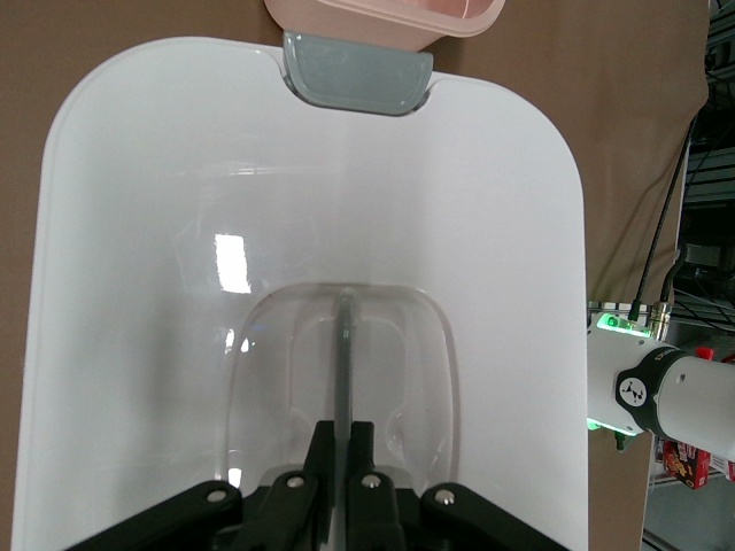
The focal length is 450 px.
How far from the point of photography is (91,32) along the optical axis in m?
0.401

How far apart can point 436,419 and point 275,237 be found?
106 mm

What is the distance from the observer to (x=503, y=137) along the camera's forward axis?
196 mm

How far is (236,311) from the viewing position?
0.182 metres

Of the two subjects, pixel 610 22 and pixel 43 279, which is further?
pixel 610 22

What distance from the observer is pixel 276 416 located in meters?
0.183

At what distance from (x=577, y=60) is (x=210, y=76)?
0.646 metres

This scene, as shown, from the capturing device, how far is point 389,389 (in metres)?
0.194

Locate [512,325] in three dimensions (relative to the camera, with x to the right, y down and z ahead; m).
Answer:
(0.064, 0.020, 0.200)

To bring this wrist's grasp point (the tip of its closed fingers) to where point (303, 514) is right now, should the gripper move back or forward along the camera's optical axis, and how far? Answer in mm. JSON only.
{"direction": "back", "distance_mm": 63}

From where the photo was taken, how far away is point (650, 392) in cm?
55.6

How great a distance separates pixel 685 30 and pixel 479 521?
937 millimetres

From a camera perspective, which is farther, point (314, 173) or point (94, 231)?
point (314, 173)

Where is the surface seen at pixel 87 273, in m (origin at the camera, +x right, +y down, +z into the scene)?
(-0.101, -0.002, 0.158)

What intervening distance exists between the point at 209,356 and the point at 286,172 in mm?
81

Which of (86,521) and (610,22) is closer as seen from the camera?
(86,521)

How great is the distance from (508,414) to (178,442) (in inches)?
5.45

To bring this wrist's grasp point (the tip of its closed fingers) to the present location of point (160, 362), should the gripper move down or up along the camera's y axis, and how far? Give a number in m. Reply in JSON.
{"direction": "up", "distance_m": 0.031}

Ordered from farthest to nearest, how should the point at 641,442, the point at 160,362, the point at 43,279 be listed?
the point at 641,442 → the point at 160,362 → the point at 43,279

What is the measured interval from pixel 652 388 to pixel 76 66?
2.365 feet

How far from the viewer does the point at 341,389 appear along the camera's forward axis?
162 millimetres

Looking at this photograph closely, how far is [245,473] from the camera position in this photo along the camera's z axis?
0.179 meters

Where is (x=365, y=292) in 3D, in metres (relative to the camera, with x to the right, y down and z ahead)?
(-0.002, 0.005, 0.194)

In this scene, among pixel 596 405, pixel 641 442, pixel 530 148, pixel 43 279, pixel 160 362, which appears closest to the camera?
pixel 43 279

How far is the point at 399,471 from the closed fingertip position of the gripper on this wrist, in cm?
3.7

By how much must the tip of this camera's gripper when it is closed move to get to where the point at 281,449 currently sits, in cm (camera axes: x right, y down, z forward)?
(-2.6, 0.7, 1.8)

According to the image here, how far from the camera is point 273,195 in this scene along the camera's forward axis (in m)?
0.183
